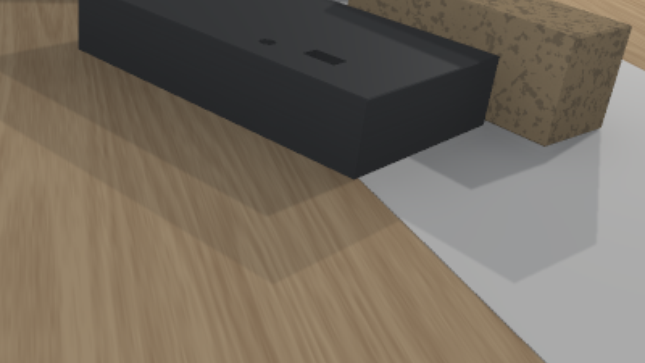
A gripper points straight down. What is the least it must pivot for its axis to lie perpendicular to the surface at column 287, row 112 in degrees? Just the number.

90

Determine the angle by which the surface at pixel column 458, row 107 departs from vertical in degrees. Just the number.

0

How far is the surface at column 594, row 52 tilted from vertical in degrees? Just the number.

0

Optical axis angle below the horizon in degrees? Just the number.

26

